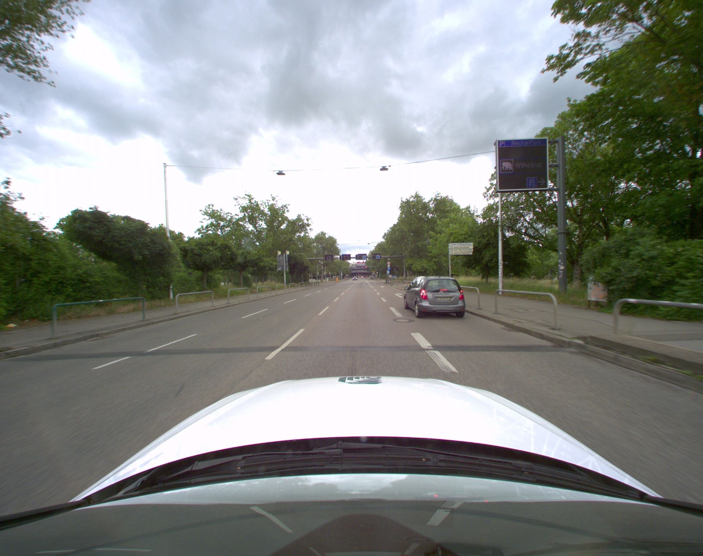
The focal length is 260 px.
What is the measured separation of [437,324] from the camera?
27.5 ft

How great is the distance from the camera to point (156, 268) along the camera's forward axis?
50.2ft

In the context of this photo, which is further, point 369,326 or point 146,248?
point 146,248

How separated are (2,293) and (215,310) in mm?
6962

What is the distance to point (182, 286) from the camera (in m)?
18.3

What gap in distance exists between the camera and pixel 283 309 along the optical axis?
42.7ft

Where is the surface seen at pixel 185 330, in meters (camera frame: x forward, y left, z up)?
(8.67, 5.64, -1.75)

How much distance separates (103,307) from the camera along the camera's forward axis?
12.4 meters

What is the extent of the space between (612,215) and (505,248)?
20.2 feet

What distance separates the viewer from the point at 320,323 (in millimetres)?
8785

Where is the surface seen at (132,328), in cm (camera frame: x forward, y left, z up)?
(929, 790, -183)

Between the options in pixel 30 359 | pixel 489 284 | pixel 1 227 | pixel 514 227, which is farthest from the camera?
pixel 489 284

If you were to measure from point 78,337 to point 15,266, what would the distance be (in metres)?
5.03

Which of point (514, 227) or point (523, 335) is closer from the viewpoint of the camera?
point (523, 335)

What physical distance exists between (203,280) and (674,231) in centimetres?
3002

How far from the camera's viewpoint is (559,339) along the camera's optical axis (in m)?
5.90

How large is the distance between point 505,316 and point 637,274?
387 centimetres

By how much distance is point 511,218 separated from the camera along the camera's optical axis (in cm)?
1927

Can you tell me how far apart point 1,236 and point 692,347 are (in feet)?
60.2

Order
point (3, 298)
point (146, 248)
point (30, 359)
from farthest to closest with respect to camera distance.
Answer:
point (146, 248)
point (3, 298)
point (30, 359)

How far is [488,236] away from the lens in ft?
56.2

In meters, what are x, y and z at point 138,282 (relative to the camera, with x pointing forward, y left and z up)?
(14.86, 12.29, -0.35)

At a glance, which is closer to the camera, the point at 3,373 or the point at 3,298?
the point at 3,373
